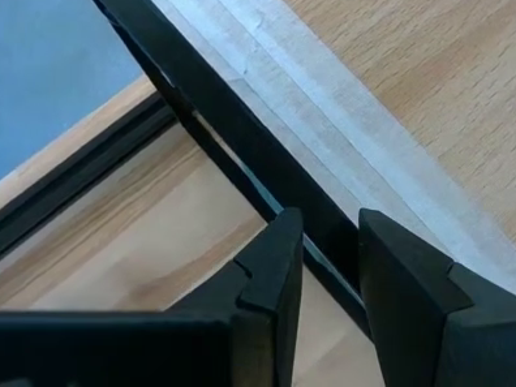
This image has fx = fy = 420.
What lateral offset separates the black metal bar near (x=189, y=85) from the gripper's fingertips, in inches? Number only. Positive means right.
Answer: -1.6
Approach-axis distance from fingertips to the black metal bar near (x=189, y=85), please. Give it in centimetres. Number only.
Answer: 1.9
